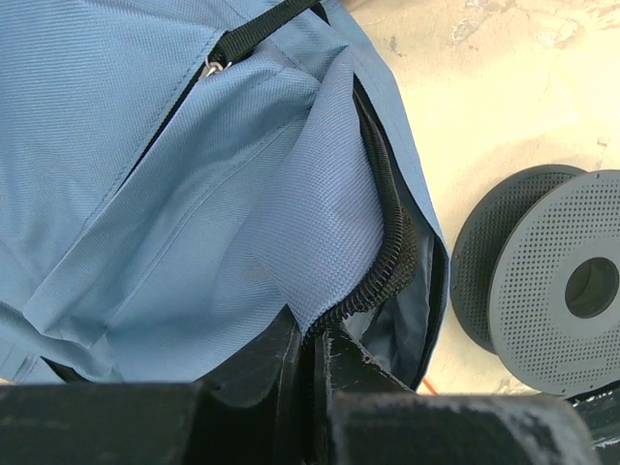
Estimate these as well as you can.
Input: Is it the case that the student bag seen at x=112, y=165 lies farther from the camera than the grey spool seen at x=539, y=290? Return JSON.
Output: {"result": false}
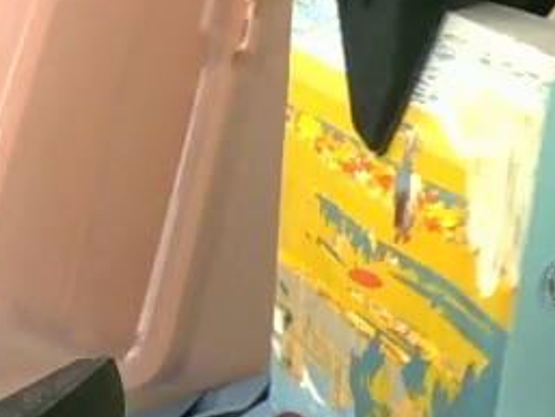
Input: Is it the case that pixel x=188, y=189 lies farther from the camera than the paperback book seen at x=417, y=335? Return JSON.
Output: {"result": true}
